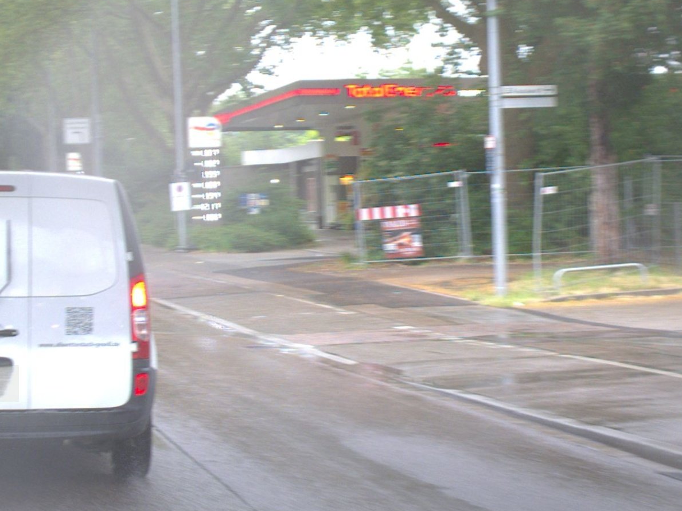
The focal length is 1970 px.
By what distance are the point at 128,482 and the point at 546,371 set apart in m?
8.75

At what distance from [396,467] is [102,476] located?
2516mm

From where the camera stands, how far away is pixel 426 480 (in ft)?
38.5

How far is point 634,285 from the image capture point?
103 ft

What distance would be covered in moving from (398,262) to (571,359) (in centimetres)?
2352

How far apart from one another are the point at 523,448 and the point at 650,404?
8.32 ft

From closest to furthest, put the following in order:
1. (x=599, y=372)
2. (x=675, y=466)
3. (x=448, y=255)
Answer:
1. (x=675, y=466)
2. (x=599, y=372)
3. (x=448, y=255)

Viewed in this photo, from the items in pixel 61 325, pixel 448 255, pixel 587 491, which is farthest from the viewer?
pixel 448 255

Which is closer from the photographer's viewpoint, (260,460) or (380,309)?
(260,460)

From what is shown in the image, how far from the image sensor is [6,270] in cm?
1029

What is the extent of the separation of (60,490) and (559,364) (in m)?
10.1

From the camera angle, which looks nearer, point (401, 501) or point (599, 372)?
point (401, 501)

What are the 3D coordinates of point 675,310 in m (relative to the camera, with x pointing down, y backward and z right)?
(0.79, -28.67, 4.84)

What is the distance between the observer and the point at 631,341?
2319 centimetres

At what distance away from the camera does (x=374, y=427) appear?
1473 centimetres

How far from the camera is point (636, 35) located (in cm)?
2938

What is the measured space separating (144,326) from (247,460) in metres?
2.48

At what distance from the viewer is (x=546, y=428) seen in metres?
14.8

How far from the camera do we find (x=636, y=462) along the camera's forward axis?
12774mm

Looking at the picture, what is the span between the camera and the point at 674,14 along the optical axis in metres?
29.3

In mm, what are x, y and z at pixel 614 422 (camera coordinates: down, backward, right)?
(1209, -14417, 1990)

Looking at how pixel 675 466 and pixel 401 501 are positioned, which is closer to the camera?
pixel 401 501

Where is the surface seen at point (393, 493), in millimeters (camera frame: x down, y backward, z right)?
(1323, -11033, 290)
